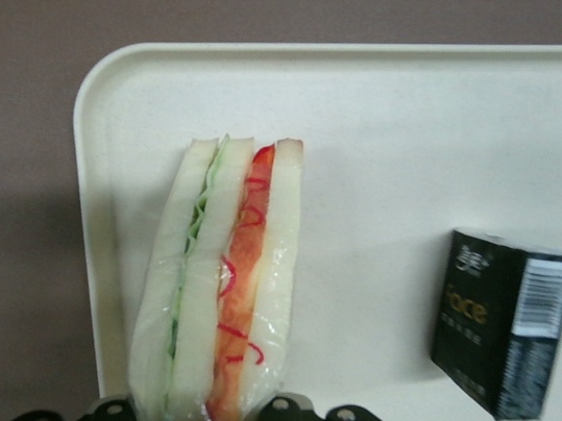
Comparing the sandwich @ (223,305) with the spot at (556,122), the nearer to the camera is the sandwich @ (223,305).
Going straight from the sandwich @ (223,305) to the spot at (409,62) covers fifteen centimetres.
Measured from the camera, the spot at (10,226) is eighteen centimetres away.
